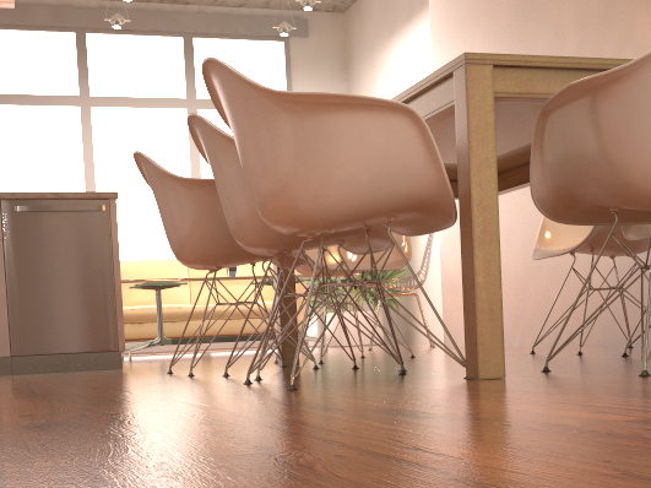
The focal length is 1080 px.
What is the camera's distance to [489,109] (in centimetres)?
276

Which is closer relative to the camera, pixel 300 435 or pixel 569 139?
pixel 300 435

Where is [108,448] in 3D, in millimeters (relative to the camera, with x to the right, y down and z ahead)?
(-287, 269, 1419)

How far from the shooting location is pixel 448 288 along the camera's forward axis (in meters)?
7.23

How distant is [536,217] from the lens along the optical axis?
238 inches

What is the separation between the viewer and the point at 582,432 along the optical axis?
1.31m

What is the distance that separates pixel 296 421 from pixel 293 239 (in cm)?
182

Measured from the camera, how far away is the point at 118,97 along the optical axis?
10.8m

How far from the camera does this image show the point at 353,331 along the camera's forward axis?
31.5 feet

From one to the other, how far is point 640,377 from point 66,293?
11.9 feet

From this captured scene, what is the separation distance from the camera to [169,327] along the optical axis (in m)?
8.89

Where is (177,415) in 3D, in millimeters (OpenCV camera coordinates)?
(-273, 314, 1980)

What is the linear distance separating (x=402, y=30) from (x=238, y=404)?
8.10m

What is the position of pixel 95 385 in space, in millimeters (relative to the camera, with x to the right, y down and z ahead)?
(-757, 465, 3563)

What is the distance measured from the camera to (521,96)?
2.80m

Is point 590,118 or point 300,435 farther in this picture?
point 590,118

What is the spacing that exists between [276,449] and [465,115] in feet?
5.29

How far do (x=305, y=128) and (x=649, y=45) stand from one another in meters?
2.77

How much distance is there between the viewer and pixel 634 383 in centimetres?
225

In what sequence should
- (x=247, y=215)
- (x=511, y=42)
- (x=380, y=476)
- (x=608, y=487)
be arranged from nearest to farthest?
1. (x=608, y=487)
2. (x=380, y=476)
3. (x=247, y=215)
4. (x=511, y=42)

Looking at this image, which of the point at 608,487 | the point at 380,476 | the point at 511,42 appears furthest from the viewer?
the point at 511,42

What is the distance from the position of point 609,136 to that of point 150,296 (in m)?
7.14

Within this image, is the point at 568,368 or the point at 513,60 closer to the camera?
the point at 513,60
